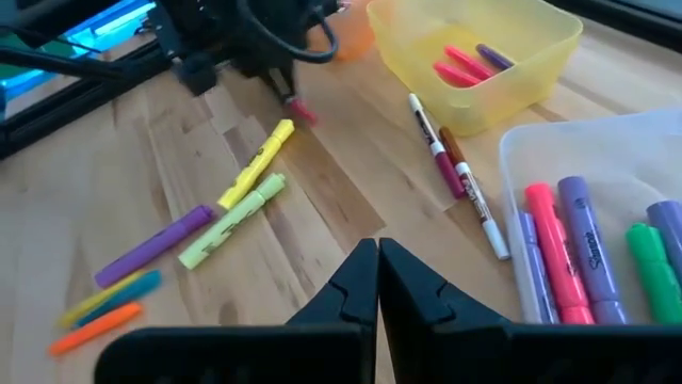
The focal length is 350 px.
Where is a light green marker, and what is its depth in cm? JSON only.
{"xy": [218, 233], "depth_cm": 31.5}
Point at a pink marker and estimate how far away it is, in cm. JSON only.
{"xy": [467, 62], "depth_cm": 36.7}
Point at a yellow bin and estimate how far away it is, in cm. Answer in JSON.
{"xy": [524, 28], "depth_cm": 34.1}
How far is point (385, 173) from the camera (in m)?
0.326
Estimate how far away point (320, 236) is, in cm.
30.5
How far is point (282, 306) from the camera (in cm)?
27.8
